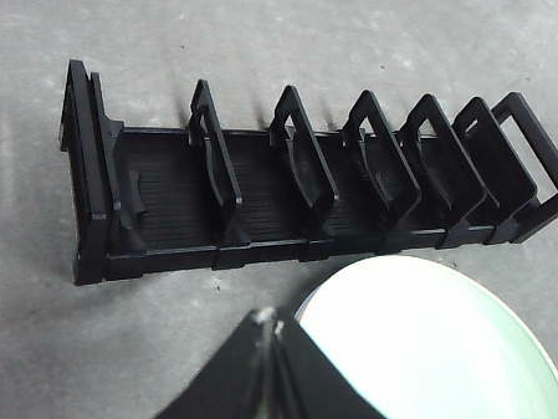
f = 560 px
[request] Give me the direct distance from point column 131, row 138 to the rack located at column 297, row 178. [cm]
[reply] 12.8 centimeters
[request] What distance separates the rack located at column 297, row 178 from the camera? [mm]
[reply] About 435 millimeters from the camera.
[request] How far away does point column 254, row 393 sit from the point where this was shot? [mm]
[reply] 97 millimeters.
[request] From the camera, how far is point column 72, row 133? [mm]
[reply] The camera is 365 millimeters from point column 72, row 133.
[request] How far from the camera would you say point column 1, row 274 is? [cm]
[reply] 33.7 centimeters from the camera.
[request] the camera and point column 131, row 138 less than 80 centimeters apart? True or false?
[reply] true
